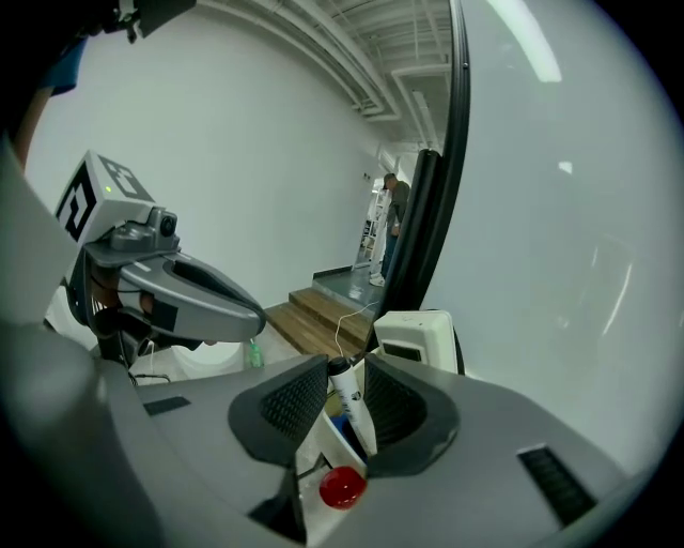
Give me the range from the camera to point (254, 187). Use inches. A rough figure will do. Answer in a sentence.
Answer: Point (254, 187) appears at a camera distance of 43 inches.
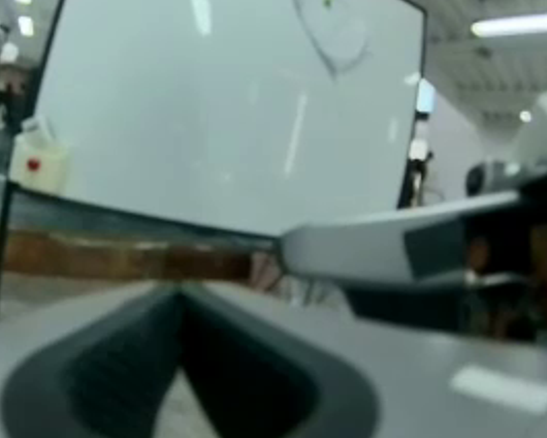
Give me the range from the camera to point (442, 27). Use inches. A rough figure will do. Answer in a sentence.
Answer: Point (442, 27) appears at a camera distance of 122 inches.
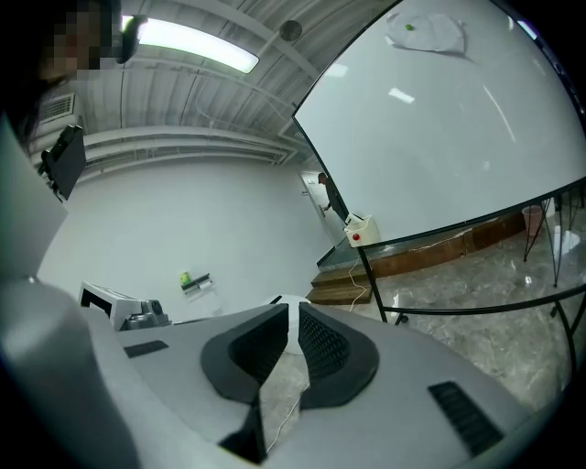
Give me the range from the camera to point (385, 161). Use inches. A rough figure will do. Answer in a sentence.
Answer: Point (385, 161) appears at a camera distance of 18 inches.
